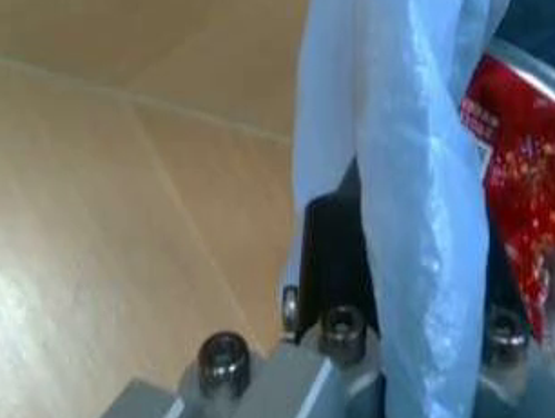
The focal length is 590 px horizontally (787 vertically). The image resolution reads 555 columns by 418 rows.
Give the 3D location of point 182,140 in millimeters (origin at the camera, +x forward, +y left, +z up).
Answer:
(502, 77, 43)

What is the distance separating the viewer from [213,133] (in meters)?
0.51

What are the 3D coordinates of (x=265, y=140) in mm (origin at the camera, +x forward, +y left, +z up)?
(515, 8, 45)

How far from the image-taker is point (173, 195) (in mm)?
491

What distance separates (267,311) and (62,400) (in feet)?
0.51

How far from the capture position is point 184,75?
0.51 meters

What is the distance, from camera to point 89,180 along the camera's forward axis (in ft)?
1.58

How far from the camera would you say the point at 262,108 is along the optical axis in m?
0.52

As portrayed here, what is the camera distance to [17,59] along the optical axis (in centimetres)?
49.1

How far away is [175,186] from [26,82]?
0.429ft

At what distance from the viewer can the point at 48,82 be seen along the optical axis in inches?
19.35

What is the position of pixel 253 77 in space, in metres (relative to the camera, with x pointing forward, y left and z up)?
(0.525, 0.020, 0.088)

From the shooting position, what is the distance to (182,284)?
0.48 m

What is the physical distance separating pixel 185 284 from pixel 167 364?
0.05 m

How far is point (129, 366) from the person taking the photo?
45.8 centimetres
